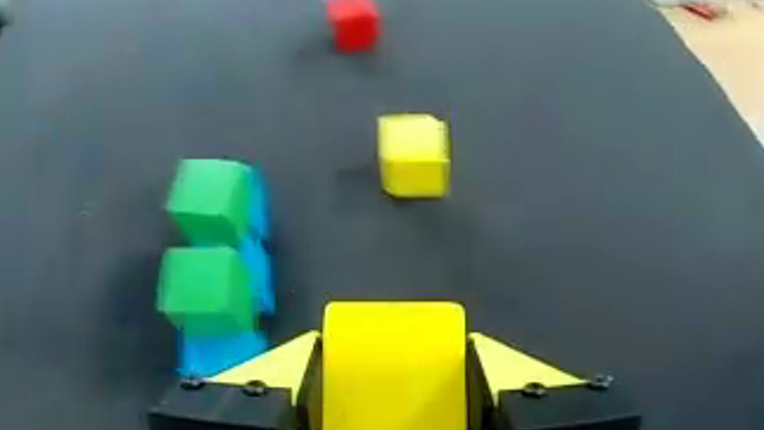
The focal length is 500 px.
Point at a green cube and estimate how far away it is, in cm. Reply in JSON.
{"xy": [209, 193], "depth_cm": 21.6}
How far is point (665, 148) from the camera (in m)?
0.288
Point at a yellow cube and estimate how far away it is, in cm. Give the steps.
Position in the image: (414, 141)
Edges: (414, 115), (414, 195)
Apparent size = 195 − 115 = 80 px
Physical size ≈ 4.4 cm
Distance from the camera = focal length × physical size / apparent size = 500 × 4.4 / 80 = 27.5 cm
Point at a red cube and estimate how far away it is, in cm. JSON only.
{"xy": [352, 10], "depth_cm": 34.6}
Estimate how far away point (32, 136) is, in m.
0.340
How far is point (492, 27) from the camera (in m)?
0.374
